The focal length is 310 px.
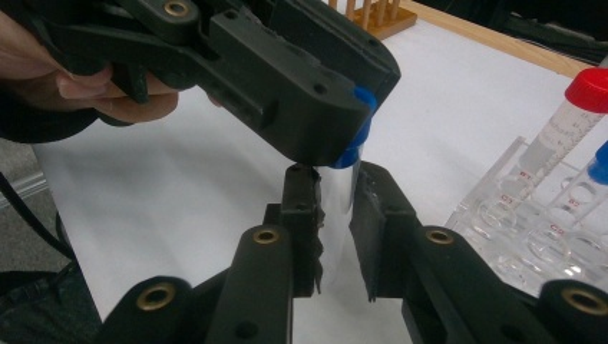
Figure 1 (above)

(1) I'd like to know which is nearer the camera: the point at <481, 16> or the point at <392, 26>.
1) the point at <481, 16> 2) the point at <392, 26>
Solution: 2
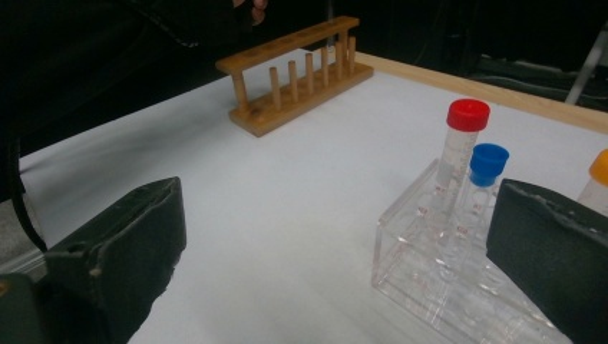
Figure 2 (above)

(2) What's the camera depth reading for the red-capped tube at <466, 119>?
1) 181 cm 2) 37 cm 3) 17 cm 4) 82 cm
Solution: 3
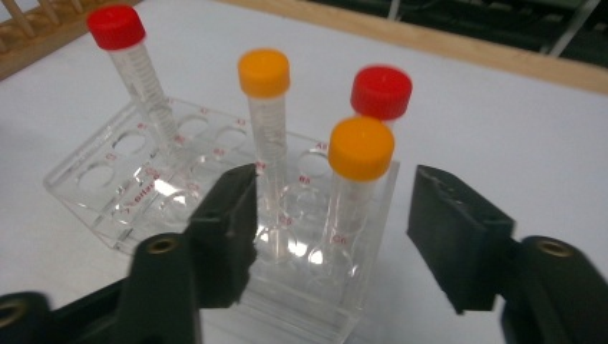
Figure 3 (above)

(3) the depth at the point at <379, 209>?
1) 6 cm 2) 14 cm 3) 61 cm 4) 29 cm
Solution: 2
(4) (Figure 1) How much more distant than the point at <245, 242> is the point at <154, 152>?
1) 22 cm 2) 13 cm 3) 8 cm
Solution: 1
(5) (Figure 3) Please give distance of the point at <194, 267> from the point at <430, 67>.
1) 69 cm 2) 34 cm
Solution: 2
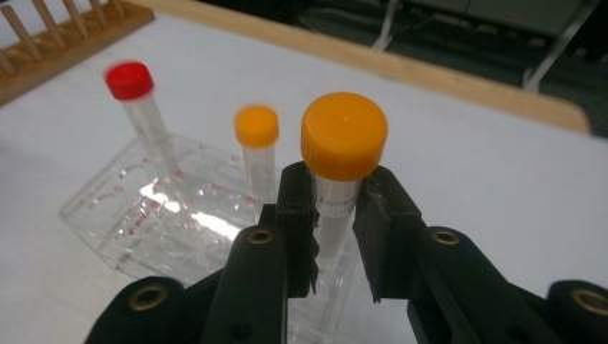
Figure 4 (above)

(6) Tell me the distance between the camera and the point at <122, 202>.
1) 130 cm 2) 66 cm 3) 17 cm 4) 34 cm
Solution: 3
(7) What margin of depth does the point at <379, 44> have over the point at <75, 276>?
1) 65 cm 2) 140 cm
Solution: 2
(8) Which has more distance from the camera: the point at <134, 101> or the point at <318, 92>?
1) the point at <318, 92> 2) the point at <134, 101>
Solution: 1
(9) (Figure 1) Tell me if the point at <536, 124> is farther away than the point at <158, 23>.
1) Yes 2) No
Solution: 1
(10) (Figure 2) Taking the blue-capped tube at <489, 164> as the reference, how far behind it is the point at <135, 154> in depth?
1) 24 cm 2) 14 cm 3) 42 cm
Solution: 1
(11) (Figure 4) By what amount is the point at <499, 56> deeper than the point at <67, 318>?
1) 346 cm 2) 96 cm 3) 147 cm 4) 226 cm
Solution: 3
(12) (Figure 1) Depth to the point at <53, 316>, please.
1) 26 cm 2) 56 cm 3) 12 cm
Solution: 1
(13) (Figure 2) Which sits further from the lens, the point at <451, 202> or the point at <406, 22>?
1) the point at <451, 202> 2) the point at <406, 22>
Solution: 2
